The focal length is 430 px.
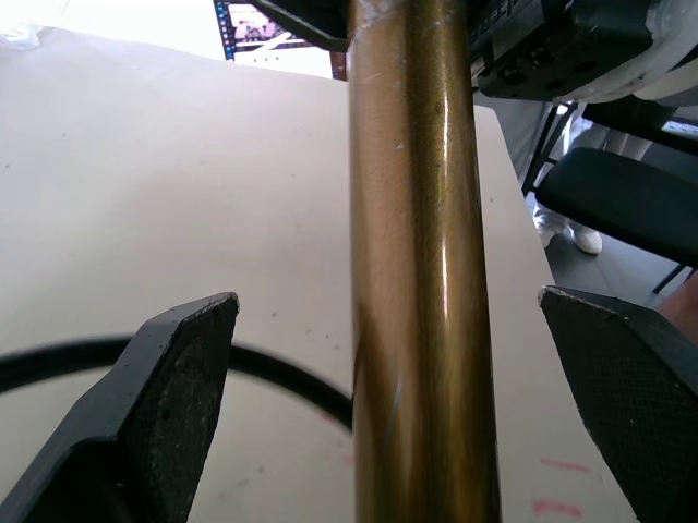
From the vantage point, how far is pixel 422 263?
0.083 m

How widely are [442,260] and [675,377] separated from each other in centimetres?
4.1

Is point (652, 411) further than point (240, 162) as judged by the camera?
No

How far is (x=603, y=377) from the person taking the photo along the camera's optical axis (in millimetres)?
79

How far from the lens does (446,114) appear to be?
8.9 centimetres

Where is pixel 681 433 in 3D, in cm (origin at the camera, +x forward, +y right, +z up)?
(6.1, 4.8, -2.5)

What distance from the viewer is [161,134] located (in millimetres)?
379

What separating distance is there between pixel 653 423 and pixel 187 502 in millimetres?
77

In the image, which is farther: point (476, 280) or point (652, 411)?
point (476, 280)

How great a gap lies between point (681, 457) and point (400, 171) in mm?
65

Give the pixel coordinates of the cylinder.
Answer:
(420, 272)

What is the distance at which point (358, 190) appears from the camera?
0.298 feet

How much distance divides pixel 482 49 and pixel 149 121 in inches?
14.17

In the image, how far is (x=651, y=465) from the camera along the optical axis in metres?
0.067

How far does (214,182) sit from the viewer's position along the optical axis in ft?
1.073

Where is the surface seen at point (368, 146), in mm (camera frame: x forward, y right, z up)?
(90, 4, 25)

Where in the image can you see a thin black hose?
[273,365]

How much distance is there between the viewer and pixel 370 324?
0.279ft

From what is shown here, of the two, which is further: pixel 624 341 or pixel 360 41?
pixel 360 41
